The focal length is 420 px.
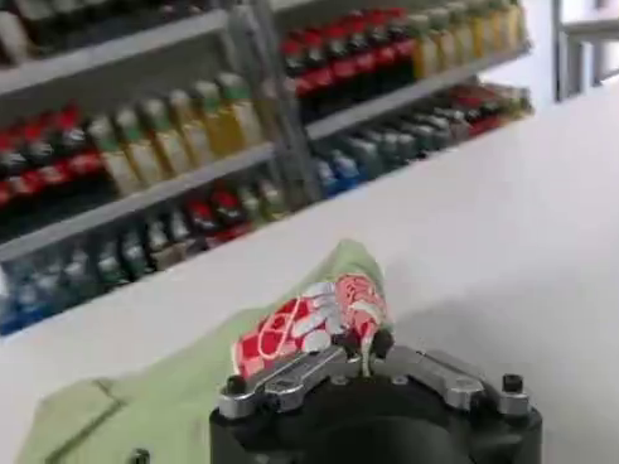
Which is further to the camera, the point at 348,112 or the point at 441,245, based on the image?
the point at 348,112

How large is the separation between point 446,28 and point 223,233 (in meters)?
0.95

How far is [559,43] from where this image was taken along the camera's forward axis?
51.45 inches

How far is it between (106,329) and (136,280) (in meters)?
0.82

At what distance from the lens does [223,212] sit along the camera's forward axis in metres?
1.25

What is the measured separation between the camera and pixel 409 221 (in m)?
0.46

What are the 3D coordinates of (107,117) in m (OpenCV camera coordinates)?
(-0.535, -0.304, 1.144)

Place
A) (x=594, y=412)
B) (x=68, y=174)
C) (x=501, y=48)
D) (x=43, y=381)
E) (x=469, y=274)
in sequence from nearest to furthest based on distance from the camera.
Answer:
(x=594, y=412), (x=469, y=274), (x=43, y=381), (x=68, y=174), (x=501, y=48)

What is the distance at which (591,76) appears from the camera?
92.49 inches

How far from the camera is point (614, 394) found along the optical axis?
22.2 centimetres

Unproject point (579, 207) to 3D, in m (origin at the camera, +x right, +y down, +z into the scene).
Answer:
(0.264, -0.024, 0.388)

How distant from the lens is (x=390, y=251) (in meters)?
0.42

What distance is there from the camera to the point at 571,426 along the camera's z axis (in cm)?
21.4

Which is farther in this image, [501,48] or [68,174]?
[501,48]

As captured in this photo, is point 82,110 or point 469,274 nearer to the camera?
point 469,274

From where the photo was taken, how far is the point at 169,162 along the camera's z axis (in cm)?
116.5

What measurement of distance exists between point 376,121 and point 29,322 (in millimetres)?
1250

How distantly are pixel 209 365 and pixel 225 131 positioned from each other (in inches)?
37.02

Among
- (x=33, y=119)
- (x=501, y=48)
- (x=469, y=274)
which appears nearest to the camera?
(x=469, y=274)

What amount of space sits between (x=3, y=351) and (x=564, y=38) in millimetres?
1572

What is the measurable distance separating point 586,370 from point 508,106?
1414mm

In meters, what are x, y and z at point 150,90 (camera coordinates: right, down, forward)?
(-0.501, -0.449, 1.356)

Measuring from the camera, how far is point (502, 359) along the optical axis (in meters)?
0.27
